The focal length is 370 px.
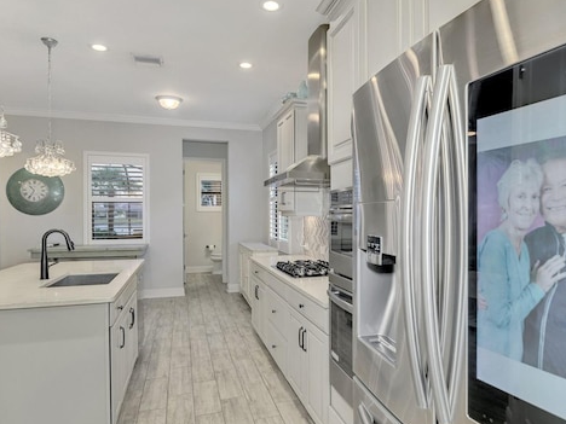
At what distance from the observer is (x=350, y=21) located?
2069 millimetres

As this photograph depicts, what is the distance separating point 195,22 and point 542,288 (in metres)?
3.01

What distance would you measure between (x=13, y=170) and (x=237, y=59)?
4116 mm

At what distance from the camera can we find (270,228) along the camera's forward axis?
20.2 feet

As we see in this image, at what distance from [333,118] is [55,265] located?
2.83m

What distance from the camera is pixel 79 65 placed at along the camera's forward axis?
3923mm

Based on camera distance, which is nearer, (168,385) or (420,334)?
(420,334)

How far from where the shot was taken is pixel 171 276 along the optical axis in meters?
6.25

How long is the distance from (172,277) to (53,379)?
409 centimetres

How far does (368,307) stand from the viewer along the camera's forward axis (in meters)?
1.38

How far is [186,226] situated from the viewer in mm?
8601

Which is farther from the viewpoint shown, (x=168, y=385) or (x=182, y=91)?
(x=182, y=91)

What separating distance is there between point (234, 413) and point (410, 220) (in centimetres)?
228

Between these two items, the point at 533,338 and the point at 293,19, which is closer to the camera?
the point at 533,338

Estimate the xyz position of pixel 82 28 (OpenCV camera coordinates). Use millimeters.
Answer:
(-1589, -1469, 3096)

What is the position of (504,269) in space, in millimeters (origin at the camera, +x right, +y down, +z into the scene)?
(462, 121, 748)

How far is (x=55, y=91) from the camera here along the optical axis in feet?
15.8

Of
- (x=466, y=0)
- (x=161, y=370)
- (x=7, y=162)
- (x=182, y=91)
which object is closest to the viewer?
(x=466, y=0)

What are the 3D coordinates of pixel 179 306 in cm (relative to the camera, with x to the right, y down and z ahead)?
(-151, 140, 564)

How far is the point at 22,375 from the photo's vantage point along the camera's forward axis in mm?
2167

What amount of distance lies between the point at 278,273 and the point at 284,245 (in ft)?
6.41

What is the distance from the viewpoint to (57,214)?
5.84m

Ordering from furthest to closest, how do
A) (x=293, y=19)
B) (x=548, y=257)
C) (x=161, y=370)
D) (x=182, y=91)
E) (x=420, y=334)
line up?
(x=182, y=91) > (x=161, y=370) > (x=293, y=19) > (x=420, y=334) > (x=548, y=257)
